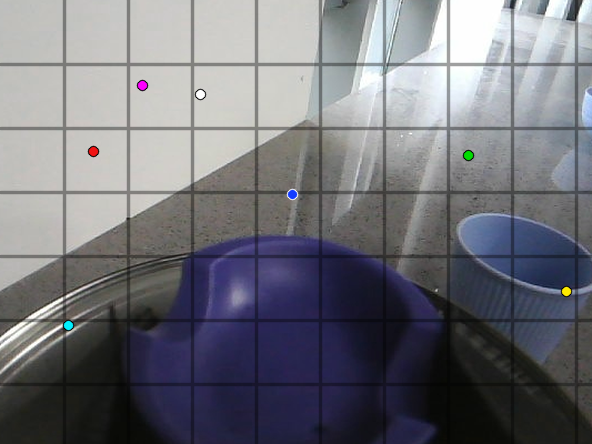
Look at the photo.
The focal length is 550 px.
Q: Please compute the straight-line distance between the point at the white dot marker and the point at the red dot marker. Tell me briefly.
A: Somewhere around 13.6 cm.
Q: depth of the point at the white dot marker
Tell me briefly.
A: Estimated at 52.1 cm.
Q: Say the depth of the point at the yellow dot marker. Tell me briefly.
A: Depth: 30.9 cm.
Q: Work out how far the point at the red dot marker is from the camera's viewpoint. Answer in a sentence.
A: It's about 42.2 cm away.
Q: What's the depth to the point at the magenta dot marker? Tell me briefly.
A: Depth: 44.3 cm.
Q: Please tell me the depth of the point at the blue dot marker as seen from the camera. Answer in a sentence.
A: Its depth is about 58.1 cm.
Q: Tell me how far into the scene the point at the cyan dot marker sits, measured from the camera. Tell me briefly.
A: Somewhere near 17.2 cm.
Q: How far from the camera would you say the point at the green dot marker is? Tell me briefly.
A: Around 74.6 cm.
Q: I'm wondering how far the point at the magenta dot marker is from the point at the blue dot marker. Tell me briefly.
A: Somewhere around 20.2 cm.
